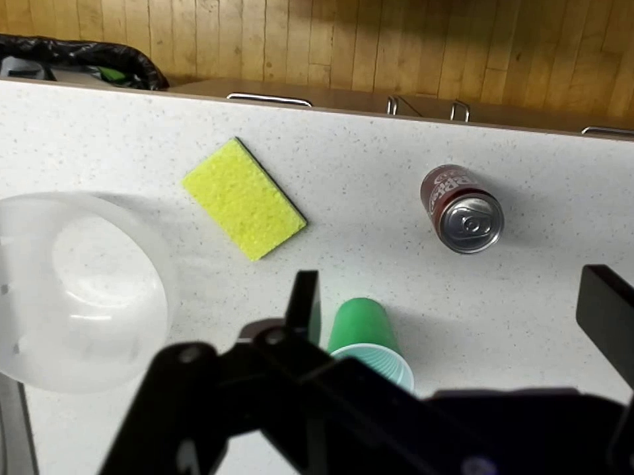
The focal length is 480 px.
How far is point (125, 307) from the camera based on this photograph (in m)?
0.55

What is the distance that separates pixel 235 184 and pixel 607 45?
3.825 ft

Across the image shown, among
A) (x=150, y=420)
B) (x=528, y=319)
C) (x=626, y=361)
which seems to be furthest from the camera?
(x=528, y=319)

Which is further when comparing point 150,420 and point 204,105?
point 204,105

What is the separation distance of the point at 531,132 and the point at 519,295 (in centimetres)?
17.7

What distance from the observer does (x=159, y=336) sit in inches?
19.05

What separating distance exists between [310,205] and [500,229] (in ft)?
0.65

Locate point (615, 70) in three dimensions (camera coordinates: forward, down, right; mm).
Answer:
(1200, -436, 774)

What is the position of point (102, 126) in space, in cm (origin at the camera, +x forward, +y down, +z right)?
(48.6, -10.7, -20.5)

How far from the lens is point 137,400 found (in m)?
0.10

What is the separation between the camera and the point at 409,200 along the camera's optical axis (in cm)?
49.5

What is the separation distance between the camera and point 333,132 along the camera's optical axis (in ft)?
1.56

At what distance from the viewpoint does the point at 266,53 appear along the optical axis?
49.41 inches

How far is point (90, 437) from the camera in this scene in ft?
2.07

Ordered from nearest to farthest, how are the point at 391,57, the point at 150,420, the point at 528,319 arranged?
1. the point at 150,420
2. the point at 528,319
3. the point at 391,57

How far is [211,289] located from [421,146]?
0.27 metres

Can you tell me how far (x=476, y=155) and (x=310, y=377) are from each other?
430 millimetres

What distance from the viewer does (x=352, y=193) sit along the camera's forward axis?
49.6 cm

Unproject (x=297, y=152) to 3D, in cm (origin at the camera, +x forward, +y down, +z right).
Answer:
(48.5, -8.5, -1.9)

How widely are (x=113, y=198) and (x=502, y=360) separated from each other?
463 millimetres

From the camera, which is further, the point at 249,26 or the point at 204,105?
the point at 249,26

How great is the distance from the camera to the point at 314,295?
0.466ft

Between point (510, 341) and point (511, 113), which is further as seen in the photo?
point (511, 113)
